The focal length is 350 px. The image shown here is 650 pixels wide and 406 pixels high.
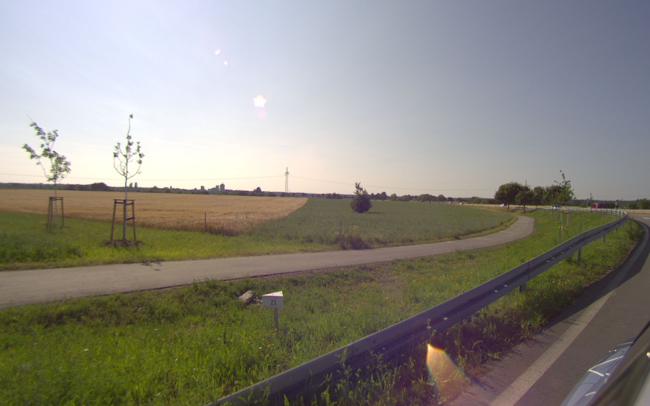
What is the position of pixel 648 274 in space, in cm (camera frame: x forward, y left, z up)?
(708, -651, -139)

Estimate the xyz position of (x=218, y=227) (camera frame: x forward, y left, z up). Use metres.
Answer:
(19.15, 5.90, -1.32)

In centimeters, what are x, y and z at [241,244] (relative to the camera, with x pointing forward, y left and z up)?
(1462, 352, -169)

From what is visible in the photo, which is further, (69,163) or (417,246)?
(69,163)

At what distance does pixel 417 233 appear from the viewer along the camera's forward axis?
978 inches

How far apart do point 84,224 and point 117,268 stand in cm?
1552

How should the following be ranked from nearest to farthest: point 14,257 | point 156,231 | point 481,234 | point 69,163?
point 14,257
point 156,231
point 69,163
point 481,234

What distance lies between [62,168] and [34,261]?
14.3 m

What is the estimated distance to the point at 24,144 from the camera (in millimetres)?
19342

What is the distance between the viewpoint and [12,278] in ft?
24.0

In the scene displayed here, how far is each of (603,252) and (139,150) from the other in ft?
51.8

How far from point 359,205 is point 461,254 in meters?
59.9

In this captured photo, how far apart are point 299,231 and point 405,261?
8067 millimetres

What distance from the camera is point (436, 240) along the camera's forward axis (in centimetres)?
2304

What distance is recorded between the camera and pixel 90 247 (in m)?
12.2

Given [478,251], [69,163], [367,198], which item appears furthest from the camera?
[367,198]

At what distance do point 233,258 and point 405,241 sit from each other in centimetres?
1222

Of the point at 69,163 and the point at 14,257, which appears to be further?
the point at 69,163

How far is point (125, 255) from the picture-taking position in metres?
10.8

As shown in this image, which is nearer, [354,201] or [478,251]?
[478,251]

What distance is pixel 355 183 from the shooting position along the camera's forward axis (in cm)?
7724

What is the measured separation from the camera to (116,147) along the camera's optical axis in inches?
539

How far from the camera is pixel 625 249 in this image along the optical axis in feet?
32.2
